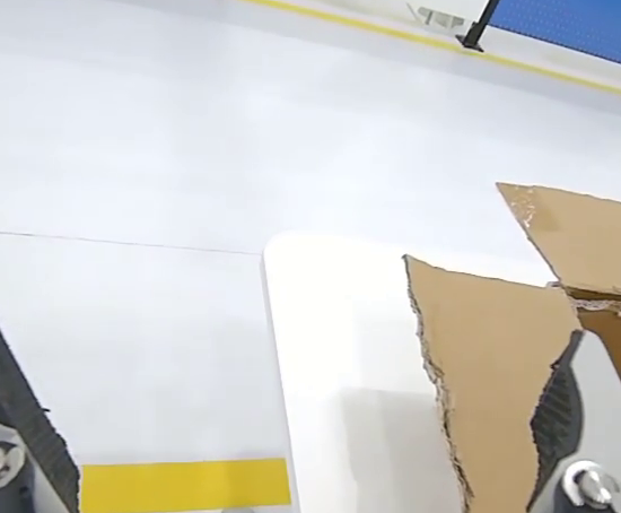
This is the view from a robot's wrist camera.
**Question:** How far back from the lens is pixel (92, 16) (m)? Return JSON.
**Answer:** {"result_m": 2.169}

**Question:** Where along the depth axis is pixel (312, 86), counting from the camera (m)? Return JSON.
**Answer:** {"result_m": 2.308}

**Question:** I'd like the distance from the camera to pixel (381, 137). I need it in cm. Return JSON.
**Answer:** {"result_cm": 218.9}

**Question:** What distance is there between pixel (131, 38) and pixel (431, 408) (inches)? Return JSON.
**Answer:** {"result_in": 82.5}

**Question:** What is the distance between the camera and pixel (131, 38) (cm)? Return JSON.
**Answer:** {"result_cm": 213.4}

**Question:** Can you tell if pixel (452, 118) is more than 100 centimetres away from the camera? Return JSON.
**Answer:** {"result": true}

